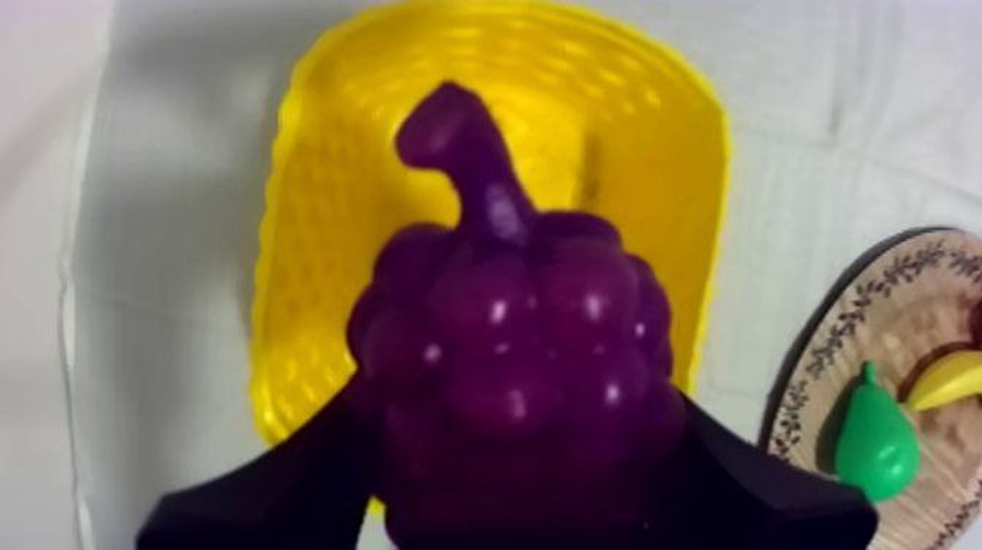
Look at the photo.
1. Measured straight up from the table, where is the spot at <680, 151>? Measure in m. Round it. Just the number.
0.08
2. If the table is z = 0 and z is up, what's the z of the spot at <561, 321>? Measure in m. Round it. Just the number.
0.25
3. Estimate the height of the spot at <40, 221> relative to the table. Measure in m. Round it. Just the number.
0.02
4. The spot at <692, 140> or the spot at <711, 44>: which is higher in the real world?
spot at <692, 140>
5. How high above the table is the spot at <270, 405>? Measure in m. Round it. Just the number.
0.11
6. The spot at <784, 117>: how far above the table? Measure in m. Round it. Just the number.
0.00
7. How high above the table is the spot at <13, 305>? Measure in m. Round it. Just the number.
0.02
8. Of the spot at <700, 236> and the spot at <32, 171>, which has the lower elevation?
spot at <32, 171>
